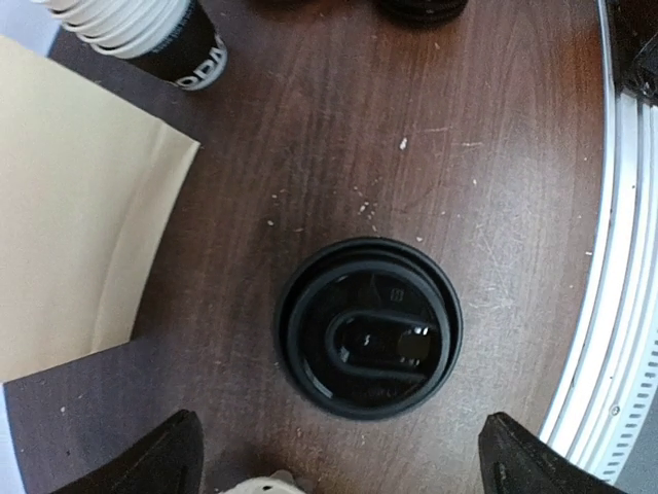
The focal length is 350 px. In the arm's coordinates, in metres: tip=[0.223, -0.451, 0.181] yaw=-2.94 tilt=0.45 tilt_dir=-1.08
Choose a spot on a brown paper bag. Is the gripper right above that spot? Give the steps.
Brown paper bag: at (95, 169)
Going straight down, the gripper lands at: (358, 379)
Offset right in the image: about -0.172 m
Offset up in the image: about 0.112 m
Image right, in the arm's axes = (cos(yaw), sin(yaw)) = (cos(-2.94), sin(-2.94)) = (-0.980, -0.200)
Image up, in the arm's axes = (-sin(yaw), cos(yaw)) = (0.200, -0.980)
Move = offset right * image right + offset up * image up = -0.172 * (-0.980, -0.200) + 0.112 * (0.200, -0.980) = (0.191, -0.075) m
Goal = tip + move = (0.223, -0.451) + (0.191, -0.075) = (0.414, -0.526) m
Distance to move = sqrt(0.191^2 + (-0.075)^2) = 0.205 m
Lined up (within 0.02 m)? 0.205 >= 0.02, so no
